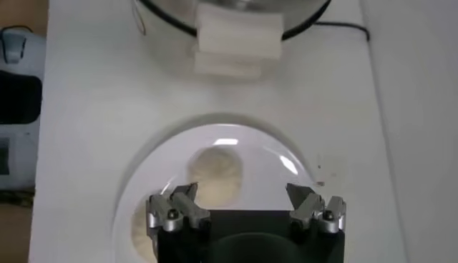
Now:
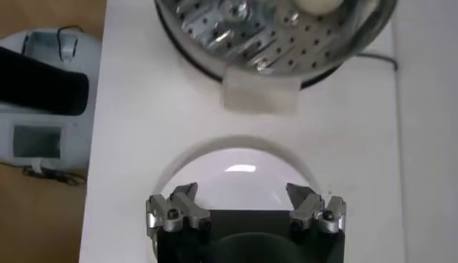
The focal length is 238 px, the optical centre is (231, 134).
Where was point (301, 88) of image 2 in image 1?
[282, 38]
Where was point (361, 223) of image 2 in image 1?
[353, 196]
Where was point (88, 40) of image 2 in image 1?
[37, 40]
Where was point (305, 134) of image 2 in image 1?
[286, 106]
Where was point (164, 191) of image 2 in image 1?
[132, 179]
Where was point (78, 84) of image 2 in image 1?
[30, 87]
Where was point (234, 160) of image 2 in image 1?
[211, 137]
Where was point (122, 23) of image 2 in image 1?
out of view
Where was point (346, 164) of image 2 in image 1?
[331, 135]
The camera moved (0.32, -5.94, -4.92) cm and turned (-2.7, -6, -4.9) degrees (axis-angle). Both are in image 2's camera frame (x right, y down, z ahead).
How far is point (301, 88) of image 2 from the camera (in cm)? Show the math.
Same point in image 1: (282, 38)
Lens distortion: small
Corrected for the turn = (282, 38) rotated by (2.7, 6, 4.9) degrees = (319, 28)
Parallax in y = 28 − 88 = -60 px
Pixels from centre = 28 − 134 = -106 px
Depth = (focal length × move down − pixels from centre × move ahead) / parallax = (238 × (-5.94) − (-106) × (-4.92)) / (-60) = (-1413.72 − 521.52) / (-60) = -1935.24 / (-60) = 32.3 cm
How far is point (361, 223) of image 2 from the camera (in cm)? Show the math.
Same point in image 1: (353, 196)
Lens distortion: small
Corrected for the turn = (353, 196) rotated by (2.7, 6, 4.9) degrees = (379, 199)
Parallax in y = 199 − 223 = -24 px
Pixels from centre = 199 − 134 = 65 px
Depth = (focal length × move down − pixels from centre × move ahead) / parallax = (238 × (-5.94) − 65 × (-4.92)) / (-24) = (-1413.72 − (-319.8)) / (-24) = -1093.92 / (-24) = 45.6 cm
